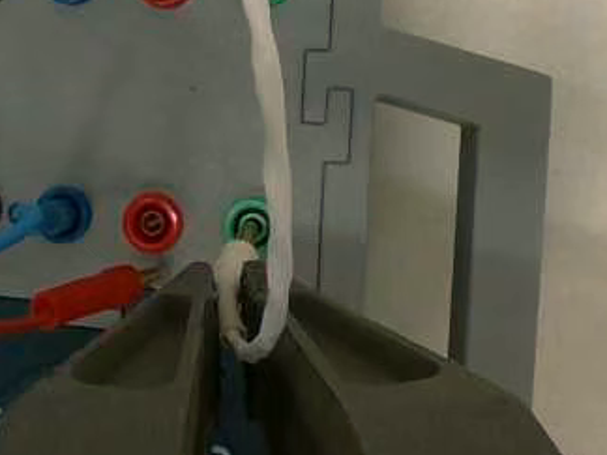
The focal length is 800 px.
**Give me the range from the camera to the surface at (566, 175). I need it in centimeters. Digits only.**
26.2

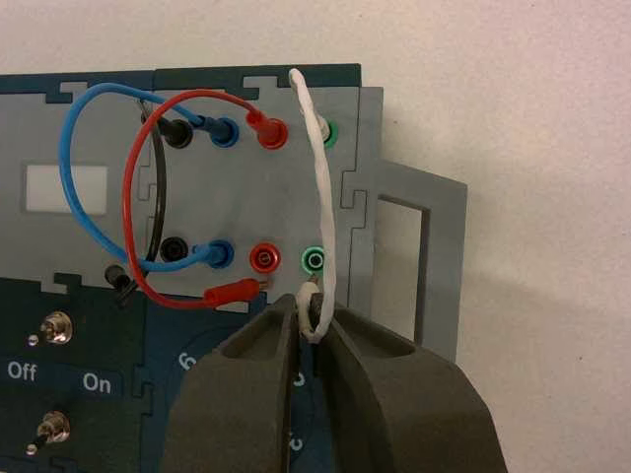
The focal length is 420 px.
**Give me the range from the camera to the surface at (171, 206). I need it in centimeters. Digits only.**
20.0

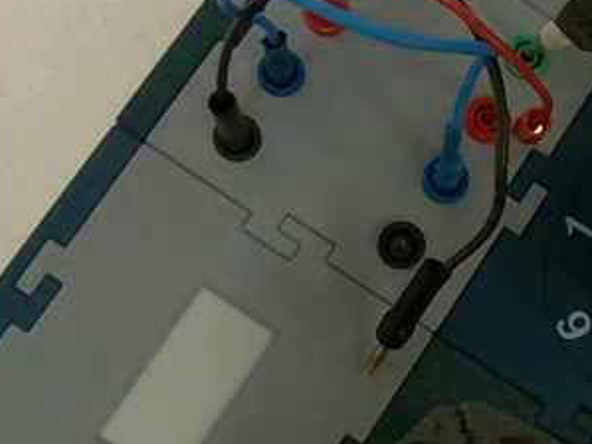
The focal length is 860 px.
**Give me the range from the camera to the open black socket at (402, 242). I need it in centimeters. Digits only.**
24.5

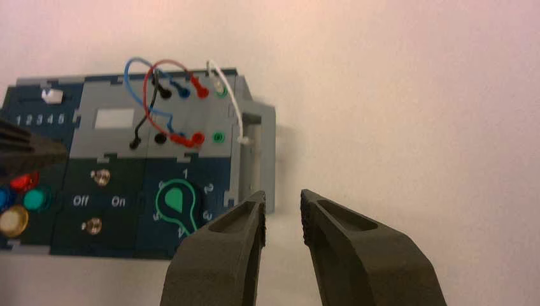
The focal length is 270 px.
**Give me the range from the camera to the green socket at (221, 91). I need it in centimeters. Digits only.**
31.4

